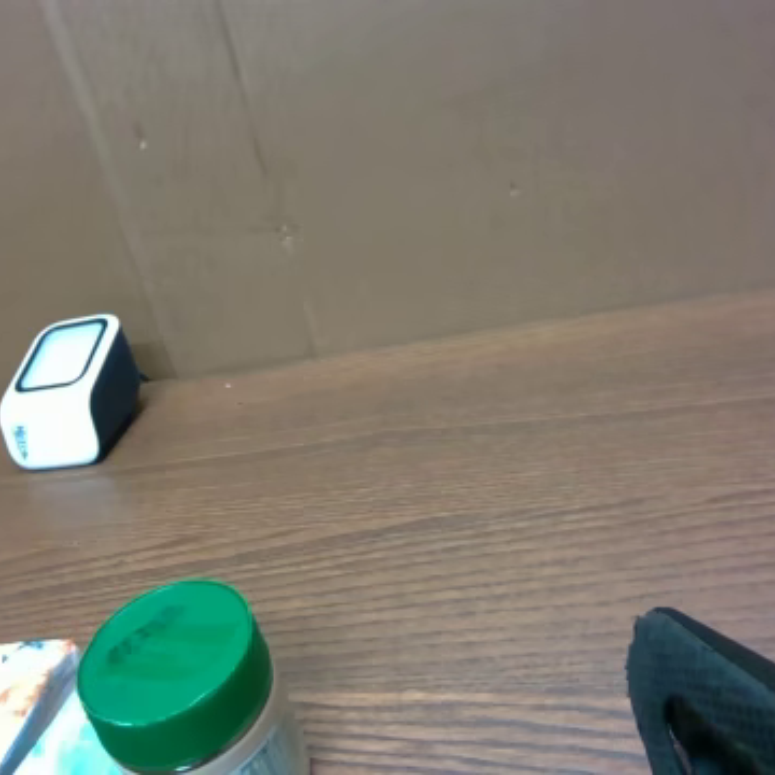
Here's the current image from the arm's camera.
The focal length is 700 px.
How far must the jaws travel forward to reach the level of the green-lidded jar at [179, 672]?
10.2 cm
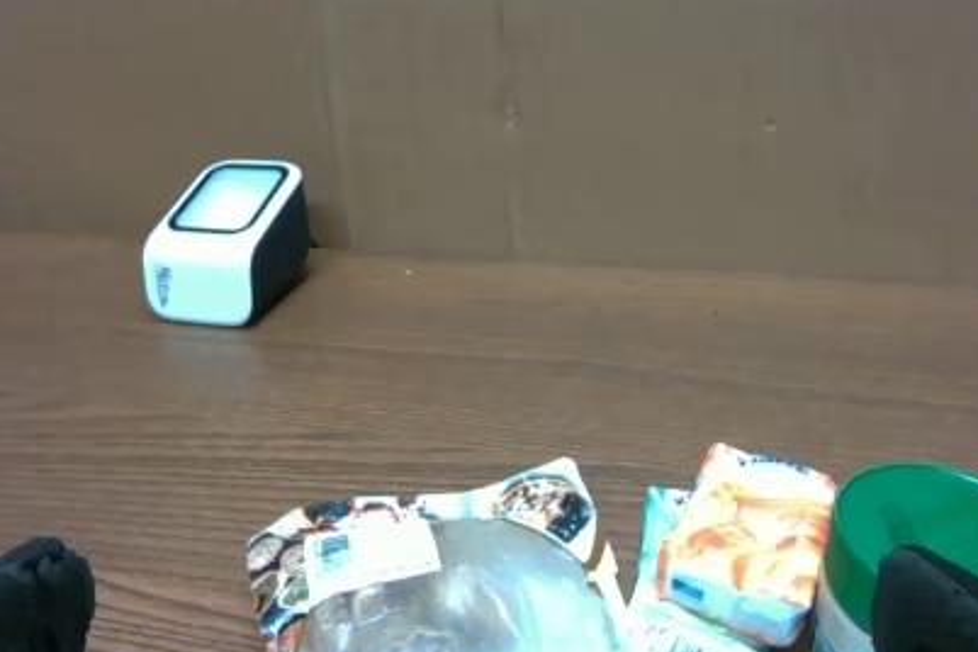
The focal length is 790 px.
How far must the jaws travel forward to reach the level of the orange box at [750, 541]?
15.1 cm
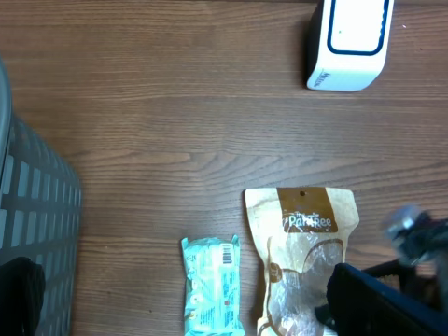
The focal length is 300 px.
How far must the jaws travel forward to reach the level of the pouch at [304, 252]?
22.5 cm
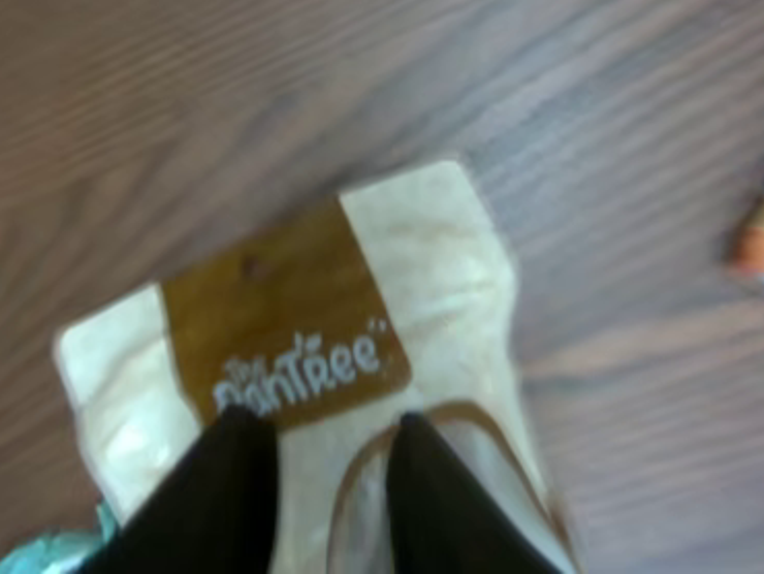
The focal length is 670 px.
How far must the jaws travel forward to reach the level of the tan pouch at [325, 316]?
10.1 cm
